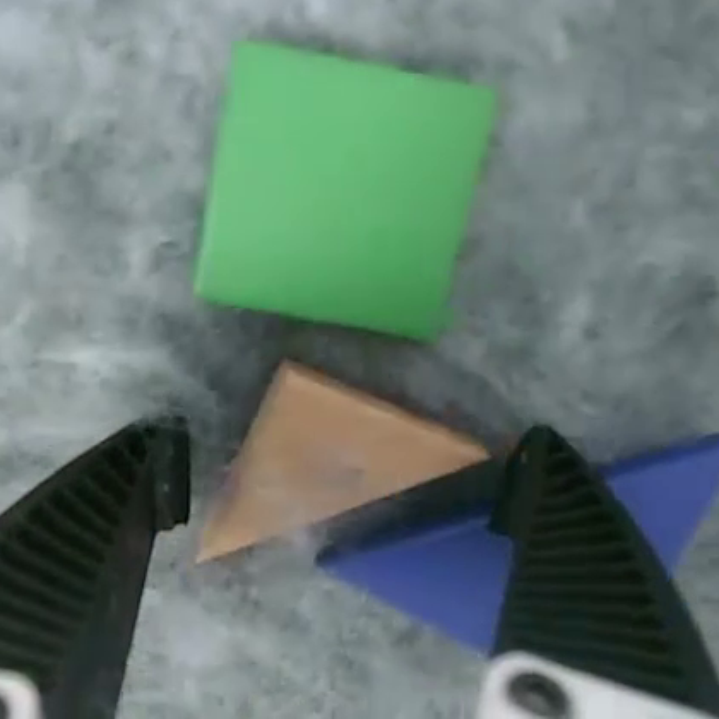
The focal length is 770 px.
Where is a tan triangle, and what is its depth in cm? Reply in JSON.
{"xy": [326, 454], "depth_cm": 11.7}
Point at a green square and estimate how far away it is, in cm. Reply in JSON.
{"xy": [346, 189], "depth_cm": 10.6}
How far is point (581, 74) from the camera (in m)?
0.11
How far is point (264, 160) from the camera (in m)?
0.10
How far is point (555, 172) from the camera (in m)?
0.12
